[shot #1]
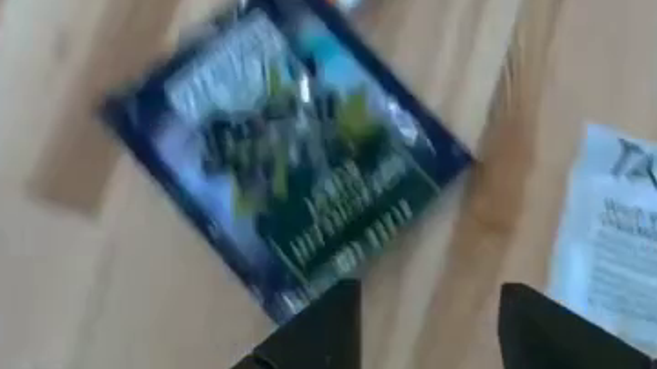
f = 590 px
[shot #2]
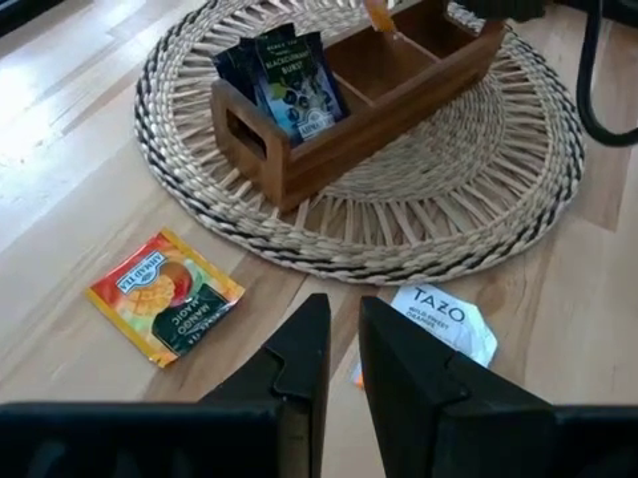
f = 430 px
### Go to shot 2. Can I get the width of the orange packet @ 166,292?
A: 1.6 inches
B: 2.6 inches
B

